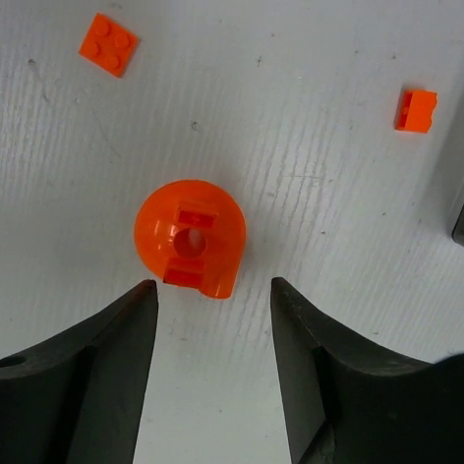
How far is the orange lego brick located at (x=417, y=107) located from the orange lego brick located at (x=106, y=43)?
0.122 m
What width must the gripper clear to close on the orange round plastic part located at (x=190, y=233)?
0.047 m
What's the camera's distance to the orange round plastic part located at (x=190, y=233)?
0.159 m
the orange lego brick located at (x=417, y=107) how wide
0.013 m
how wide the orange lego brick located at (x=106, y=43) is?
0.017 m
